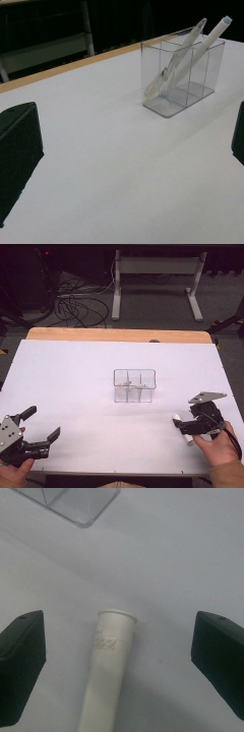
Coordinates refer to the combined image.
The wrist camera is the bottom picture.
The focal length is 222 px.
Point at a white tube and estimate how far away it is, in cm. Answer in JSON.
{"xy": [106, 680], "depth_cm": 12.5}
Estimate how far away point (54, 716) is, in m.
0.139
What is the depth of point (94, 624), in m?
0.160
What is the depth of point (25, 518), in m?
0.196
